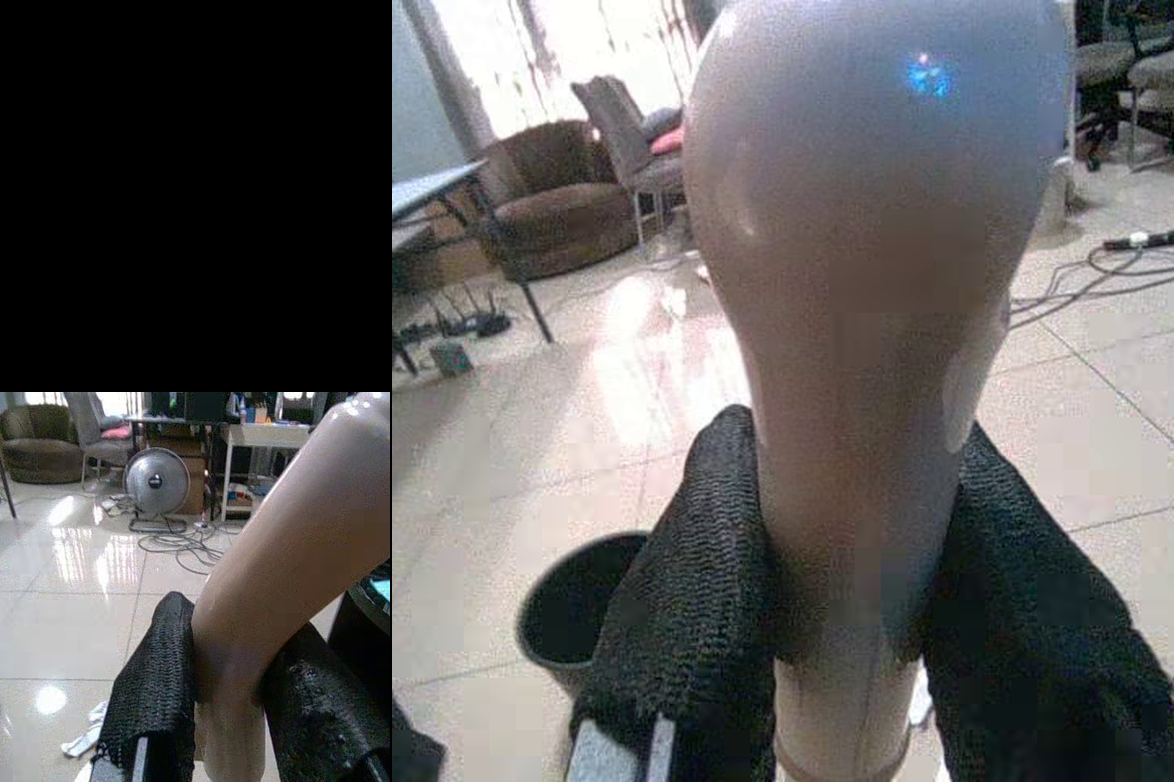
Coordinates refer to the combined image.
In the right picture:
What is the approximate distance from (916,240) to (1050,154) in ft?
0.057

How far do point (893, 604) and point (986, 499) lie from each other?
1.5cm

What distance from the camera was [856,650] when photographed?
2.90 inches

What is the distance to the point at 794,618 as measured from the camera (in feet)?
0.231

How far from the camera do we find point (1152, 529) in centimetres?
101.6

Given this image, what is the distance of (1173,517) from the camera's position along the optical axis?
3.366ft

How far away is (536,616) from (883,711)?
86.8 centimetres

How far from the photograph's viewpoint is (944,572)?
0.074m

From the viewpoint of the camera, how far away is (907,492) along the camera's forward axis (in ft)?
0.194

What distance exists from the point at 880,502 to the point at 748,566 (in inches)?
0.56

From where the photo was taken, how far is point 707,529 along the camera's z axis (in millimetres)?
65

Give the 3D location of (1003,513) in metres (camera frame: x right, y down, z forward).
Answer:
(0.023, 0.013, 0.070)

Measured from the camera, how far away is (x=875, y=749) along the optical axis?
0.314 feet

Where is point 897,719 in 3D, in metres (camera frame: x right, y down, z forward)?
(0.017, 0.049, 0.099)
